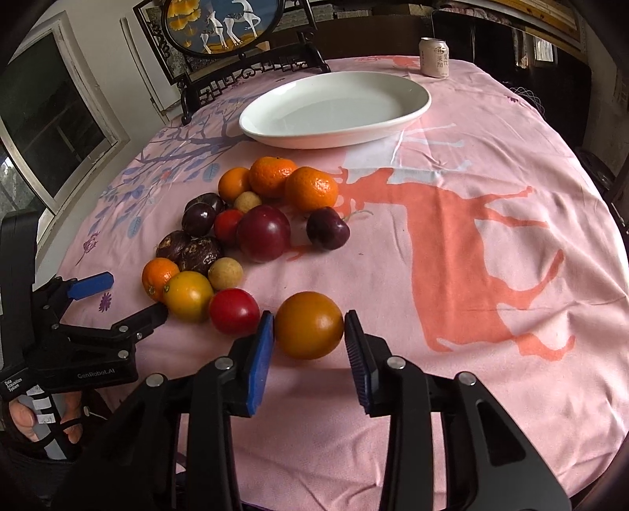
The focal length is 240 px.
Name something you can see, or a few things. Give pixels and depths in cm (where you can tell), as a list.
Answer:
- yellow-orange fruit (309,330): 10.5 cm
- drink can (433,56)
- dark stand (223,23)
- empty white plate (334,110): 29.1 cm

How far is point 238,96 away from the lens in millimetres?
473

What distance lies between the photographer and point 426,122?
241 millimetres

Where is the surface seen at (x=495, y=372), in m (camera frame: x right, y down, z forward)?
(0.099, 0.062, 0.091)

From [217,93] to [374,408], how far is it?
2.359ft

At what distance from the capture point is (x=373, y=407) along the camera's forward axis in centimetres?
6.2

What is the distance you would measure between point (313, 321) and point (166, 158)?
1.468ft

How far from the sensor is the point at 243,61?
447 mm

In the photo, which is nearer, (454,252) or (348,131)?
(454,252)

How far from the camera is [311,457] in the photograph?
0.090 metres

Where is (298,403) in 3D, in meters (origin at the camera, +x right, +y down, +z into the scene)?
(-0.007, 0.078, 0.111)

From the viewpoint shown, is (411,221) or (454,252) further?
(411,221)

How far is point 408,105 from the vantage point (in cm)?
25.3

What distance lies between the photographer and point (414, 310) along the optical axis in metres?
0.131

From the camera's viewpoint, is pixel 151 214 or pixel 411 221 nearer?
pixel 411 221

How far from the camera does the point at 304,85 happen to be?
33.9cm

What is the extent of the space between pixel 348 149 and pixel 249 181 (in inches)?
4.31

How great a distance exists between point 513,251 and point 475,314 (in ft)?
0.202
